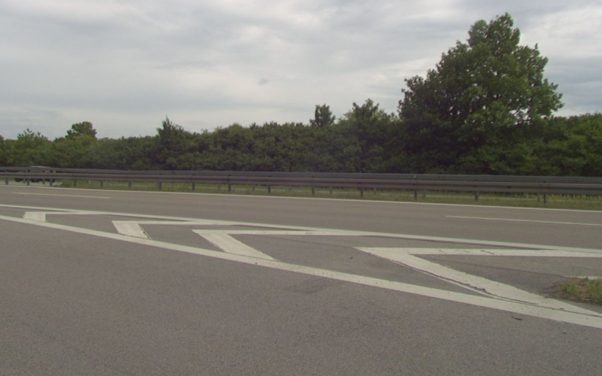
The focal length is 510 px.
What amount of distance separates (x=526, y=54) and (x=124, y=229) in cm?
3404

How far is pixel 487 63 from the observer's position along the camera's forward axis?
1404 inches

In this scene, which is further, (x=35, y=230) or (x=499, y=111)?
(x=499, y=111)

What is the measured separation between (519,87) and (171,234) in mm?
32561

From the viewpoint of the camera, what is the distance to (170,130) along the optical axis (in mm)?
48509

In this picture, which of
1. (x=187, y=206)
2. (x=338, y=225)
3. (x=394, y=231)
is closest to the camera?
(x=394, y=231)

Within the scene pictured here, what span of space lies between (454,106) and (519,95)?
170 inches

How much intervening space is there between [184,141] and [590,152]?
33520 millimetres

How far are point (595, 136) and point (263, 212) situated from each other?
27263 mm

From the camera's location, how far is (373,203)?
17.7 metres

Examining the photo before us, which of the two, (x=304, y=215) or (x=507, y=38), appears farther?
(x=507, y=38)

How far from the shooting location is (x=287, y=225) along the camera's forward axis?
11.1 meters

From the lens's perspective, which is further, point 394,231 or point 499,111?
point 499,111

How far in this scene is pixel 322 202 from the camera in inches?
709

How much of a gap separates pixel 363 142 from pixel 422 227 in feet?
100

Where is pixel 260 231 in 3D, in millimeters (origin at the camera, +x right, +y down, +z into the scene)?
(-827, 833, 10177)

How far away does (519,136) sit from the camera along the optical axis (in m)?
37.9

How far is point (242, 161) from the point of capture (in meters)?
43.6

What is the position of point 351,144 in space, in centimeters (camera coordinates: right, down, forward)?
(394, -337, 4085)

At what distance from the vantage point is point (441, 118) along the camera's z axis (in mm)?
37336

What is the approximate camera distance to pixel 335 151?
41611 millimetres

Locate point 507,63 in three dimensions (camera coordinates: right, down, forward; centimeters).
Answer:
(1402, -832, 3568)

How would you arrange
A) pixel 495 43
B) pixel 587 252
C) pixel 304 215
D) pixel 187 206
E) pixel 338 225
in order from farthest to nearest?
pixel 495 43
pixel 187 206
pixel 304 215
pixel 338 225
pixel 587 252
